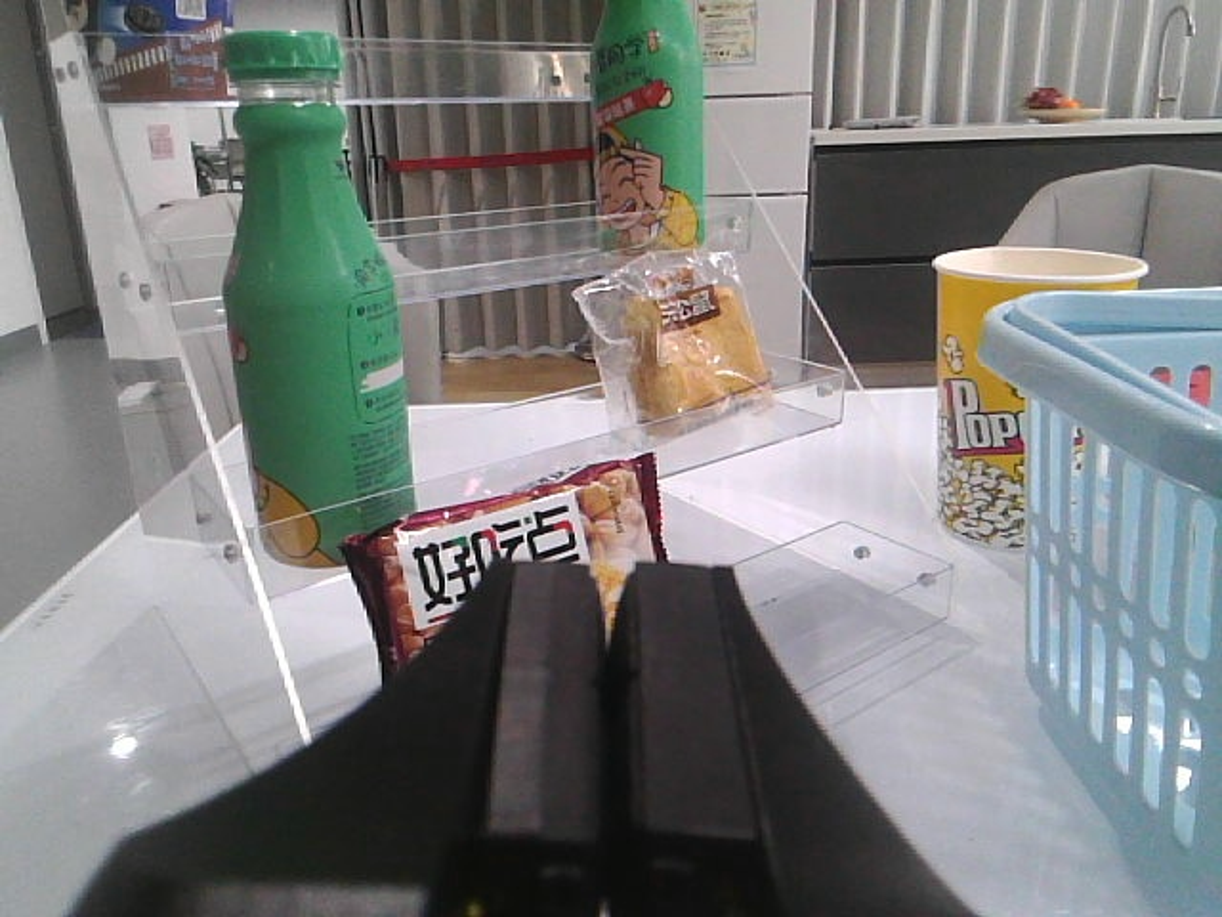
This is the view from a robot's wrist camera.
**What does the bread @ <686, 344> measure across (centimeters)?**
9

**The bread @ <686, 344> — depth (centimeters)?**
50

